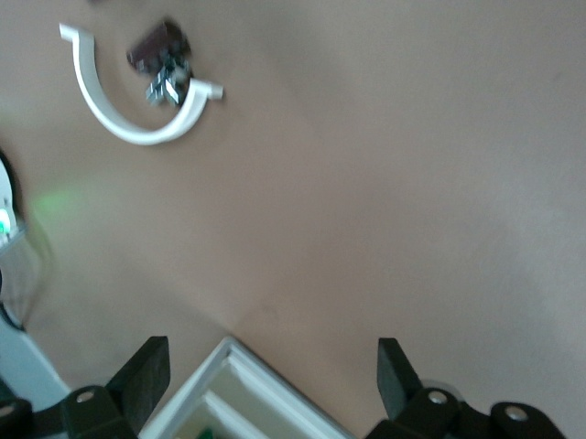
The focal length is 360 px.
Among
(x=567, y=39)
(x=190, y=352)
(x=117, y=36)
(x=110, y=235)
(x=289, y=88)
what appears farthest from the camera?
(x=190, y=352)

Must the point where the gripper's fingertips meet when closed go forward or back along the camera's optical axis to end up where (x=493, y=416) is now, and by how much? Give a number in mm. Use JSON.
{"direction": "back", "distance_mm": 65}

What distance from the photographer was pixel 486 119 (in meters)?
0.313

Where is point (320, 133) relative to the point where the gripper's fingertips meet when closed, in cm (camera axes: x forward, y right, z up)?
(19.8, 3.6, 15.4)

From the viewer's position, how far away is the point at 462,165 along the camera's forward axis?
33.1cm

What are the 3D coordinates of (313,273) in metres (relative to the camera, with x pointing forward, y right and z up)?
(0.422, 0.021, -0.059)

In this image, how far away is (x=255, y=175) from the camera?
0.401 metres

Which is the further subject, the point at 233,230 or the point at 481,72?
the point at 233,230

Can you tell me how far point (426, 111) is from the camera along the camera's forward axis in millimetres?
325

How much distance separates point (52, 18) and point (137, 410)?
0.480 metres

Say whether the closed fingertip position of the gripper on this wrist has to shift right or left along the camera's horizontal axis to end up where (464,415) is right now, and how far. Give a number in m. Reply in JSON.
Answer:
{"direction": "right", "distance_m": 0.059}

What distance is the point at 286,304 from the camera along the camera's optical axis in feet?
1.479

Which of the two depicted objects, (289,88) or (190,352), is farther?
(190,352)

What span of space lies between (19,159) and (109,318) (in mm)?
273

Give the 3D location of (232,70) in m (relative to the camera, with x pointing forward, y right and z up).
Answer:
(0.368, -0.066, 0.159)

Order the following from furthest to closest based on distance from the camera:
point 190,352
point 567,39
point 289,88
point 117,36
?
point 190,352, point 117,36, point 289,88, point 567,39

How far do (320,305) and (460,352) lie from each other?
167 millimetres

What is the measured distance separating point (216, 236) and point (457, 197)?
0.280 meters

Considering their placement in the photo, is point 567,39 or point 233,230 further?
point 233,230

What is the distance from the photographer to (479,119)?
31.4cm

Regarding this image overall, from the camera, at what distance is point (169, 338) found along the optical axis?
0.543 m

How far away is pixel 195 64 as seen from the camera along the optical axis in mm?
377

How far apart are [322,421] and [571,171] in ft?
1.372

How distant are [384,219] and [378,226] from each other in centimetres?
1.0

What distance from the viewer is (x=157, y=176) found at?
1.455 ft

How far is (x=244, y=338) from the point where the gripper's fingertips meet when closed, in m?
0.350

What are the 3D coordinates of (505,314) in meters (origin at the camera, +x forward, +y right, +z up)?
(0.368, 0.220, -0.095)
